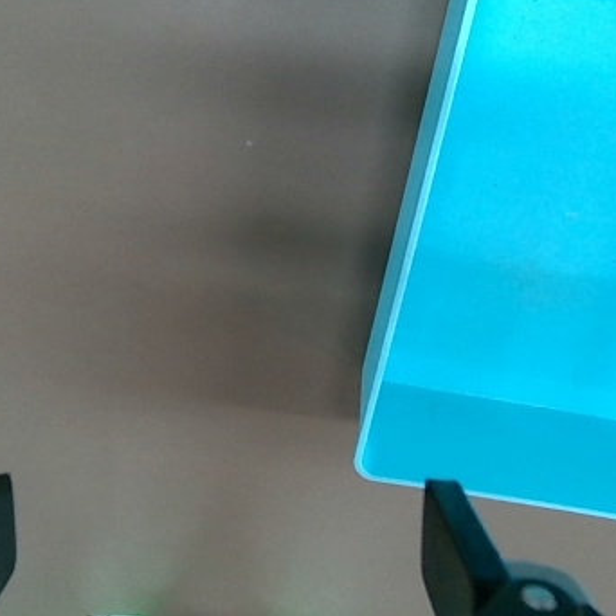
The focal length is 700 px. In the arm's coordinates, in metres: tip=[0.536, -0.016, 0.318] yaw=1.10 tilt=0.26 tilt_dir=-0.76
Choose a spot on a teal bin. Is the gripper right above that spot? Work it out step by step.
Teal bin: at (609, 317)
Spot straight below the gripper: (285, 162)
Error right in the picture ≈ 0.228 m
Error up in the picture ≈ -0.110 m
Picture right, in the arm's axes = (cos(yaw), sin(yaw)) = (cos(1.10), sin(1.10)) = (0.454, 0.891)
Picture up, in the arm's axes = (-sin(yaw), cos(yaw)) = (-0.891, 0.454)
Move = error right × picture right + error up × picture up = 0.228 × (0.454, 0.891) + (-0.110) × (-0.891, 0.454) = (0.202, 0.153) m
Target = tip + move = (0.536, -0.016) + (0.202, 0.153) = (0.738, 0.137) m
Distance to move = √(0.202² + 0.153²) = 0.253 m
Lined up (within 0.02 m)? 0.253 ≥ 0.02, so no
